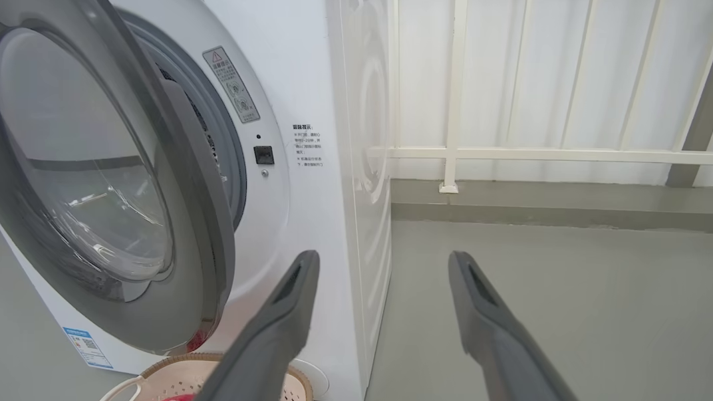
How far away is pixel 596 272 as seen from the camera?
0.84 metres

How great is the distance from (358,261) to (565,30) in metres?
1.07

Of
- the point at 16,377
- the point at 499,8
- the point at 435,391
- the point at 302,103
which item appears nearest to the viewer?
the point at 302,103

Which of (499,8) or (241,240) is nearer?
(241,240)

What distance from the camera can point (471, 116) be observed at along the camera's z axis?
1175mm

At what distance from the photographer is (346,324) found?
0.47 m

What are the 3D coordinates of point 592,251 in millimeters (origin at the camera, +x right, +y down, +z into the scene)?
(707, 152, 930)

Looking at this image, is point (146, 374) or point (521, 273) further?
point (521, 273)

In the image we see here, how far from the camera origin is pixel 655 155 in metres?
1.06

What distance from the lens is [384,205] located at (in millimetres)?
686

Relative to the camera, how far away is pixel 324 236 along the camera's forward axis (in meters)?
0.41

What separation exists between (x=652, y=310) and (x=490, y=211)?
0.52 m

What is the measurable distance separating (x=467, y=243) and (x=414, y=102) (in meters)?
0.54

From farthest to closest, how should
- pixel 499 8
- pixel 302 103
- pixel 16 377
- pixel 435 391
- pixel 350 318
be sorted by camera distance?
pixel 499 8 > pixel 16 377 > pixel 435 391 > pixel 350 318 > pixel 302 103

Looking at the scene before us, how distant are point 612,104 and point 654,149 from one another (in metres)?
0.25

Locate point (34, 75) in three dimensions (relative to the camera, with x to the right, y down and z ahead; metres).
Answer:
(-0.378, -0.147, 0.381)

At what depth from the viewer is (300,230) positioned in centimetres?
41.2

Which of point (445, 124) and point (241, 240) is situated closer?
point (241, 240)

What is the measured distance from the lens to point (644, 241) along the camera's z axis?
0.94 metres

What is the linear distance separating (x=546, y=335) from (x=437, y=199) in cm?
58.6

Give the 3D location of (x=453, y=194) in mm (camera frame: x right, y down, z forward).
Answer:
(360, -22, 1207)

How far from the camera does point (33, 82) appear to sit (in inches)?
15.28

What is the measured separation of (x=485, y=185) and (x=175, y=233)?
46.10 inches
